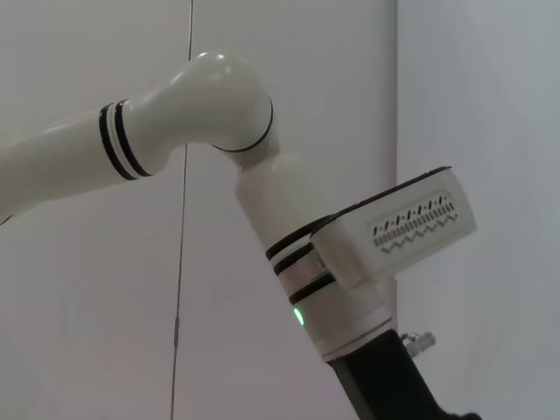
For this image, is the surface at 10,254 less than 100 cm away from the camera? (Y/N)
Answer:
Y
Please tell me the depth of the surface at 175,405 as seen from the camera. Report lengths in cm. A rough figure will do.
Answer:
Approximately 81 cm.
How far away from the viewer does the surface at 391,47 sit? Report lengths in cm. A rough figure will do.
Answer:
Depth: 91 cm.
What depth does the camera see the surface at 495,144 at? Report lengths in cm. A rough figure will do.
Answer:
Approximately 66 cm.
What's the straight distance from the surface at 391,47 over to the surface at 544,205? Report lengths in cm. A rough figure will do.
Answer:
Estimated: 44 cm.
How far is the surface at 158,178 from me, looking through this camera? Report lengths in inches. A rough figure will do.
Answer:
It's 32 in away.
